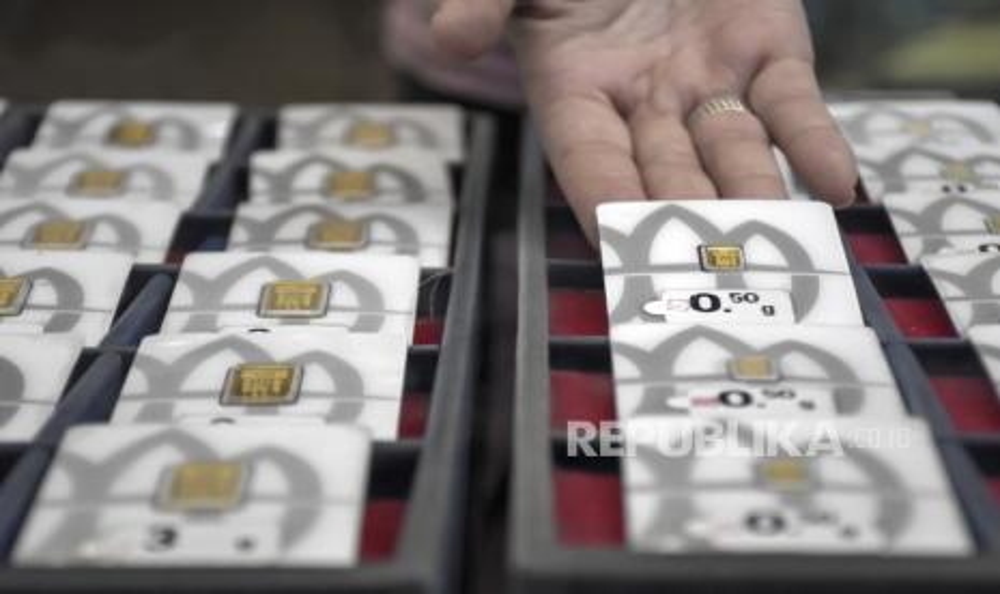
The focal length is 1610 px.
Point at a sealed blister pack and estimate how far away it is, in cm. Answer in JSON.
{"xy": [198, 500], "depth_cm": 39.3}
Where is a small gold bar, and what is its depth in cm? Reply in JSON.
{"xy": [205, 487], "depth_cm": 39.6}
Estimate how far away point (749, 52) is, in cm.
56.0
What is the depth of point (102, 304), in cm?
49.2
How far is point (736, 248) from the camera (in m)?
0.471
